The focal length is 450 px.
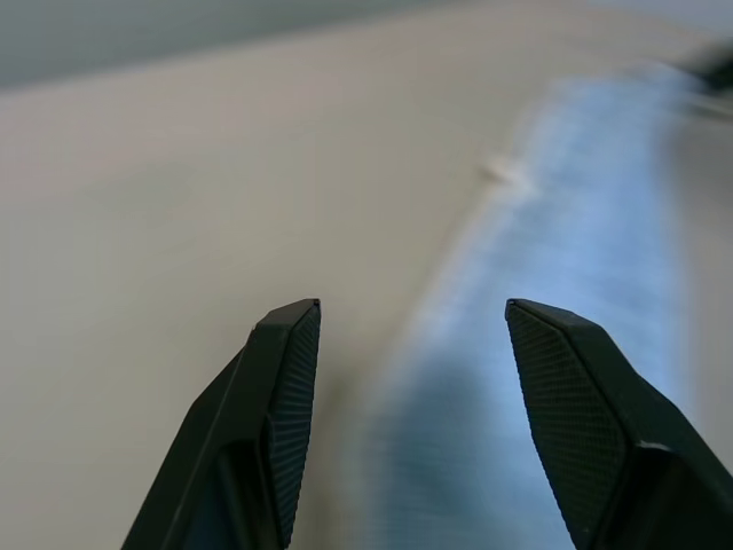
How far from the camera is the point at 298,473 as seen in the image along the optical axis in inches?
2.95

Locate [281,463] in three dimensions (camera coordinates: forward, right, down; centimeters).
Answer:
(6.7, -1.3, 2.8)

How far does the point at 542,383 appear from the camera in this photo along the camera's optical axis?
0.084 m

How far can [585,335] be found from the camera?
0.075 meters

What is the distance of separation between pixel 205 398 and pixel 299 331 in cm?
2.0

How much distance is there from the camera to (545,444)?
8.2cm

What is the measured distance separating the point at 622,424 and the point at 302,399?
49 mm

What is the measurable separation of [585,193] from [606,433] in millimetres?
272

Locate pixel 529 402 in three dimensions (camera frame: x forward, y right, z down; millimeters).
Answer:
(91, 33, 25)

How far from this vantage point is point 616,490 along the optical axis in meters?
0.061

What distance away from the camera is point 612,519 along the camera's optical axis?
0.206 ft

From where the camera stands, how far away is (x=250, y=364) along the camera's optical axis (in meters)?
0.070

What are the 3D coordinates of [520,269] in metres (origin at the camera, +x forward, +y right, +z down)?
(0.233, 0.079, -0.004)

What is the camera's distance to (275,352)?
73mm

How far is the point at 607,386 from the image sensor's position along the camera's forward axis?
6.5cm
